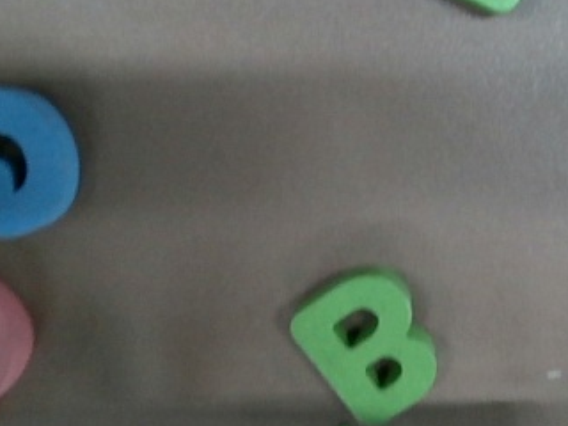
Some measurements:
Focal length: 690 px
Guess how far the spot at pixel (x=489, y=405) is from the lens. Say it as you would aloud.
fifteen centimetres
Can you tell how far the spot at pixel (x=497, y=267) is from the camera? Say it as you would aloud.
fifteen centimetres
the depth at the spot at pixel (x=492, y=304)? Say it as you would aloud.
fifteen centimetres
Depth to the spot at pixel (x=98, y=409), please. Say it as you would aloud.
seventeen centimetres
